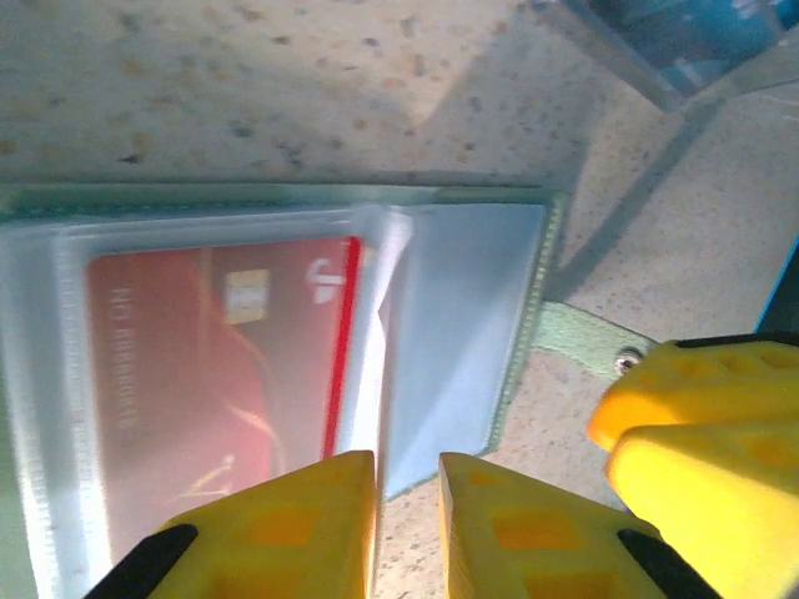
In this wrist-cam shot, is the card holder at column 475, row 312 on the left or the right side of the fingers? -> right
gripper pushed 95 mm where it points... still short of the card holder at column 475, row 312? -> no
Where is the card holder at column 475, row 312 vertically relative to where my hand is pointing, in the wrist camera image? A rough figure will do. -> up 2 mm
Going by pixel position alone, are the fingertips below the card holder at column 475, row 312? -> yes
